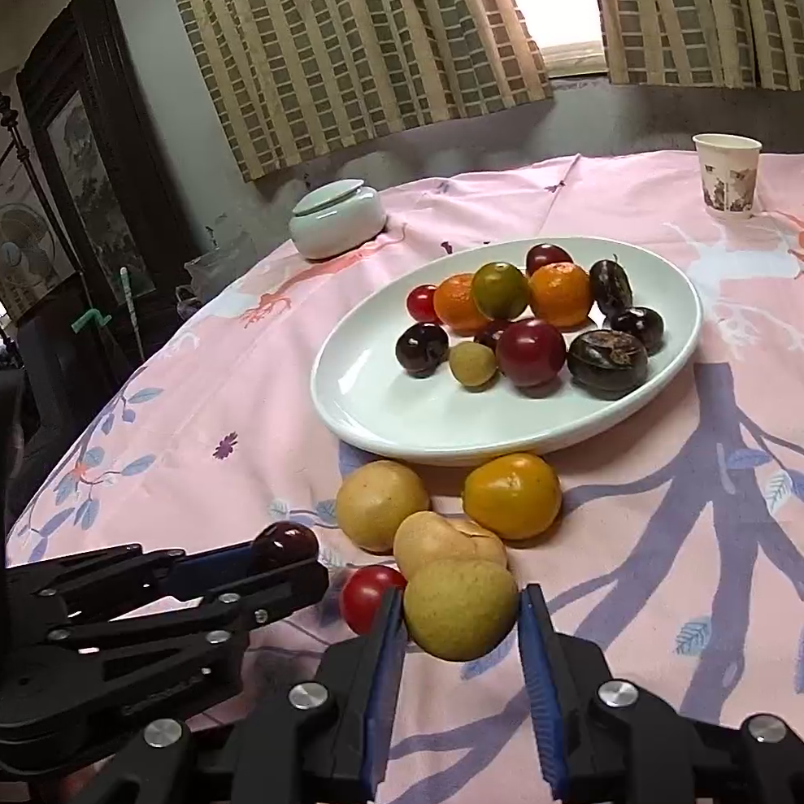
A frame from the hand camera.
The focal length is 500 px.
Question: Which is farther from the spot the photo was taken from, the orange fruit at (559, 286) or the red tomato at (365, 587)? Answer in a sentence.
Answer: Comparing the red tomato at (365, 587) and the orange fruit at (559, 286), the more distant object is the orange fruit.

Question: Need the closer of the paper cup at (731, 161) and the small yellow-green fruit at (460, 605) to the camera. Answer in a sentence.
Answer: Of the paper cup at (731, 161) and the small yellow-green fruit at (460, 605), nearest the camera position is the small yellow-green fruit.

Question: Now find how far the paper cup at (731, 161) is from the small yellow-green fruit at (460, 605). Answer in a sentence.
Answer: In the real scene, the small yellow-green fruit at (460, 605) and the paper cup at (731, 161) are separated by 48.9 centimeters, point to point.

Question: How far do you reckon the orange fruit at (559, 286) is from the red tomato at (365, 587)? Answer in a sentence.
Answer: The distance from the orange fruit at (559, 286) to the red tomato at (365, 587) is 22.4 centimeters.

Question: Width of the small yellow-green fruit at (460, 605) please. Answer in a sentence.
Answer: The width of the small yellow-green fruit at (460, 605) is 2.6 centimeters.

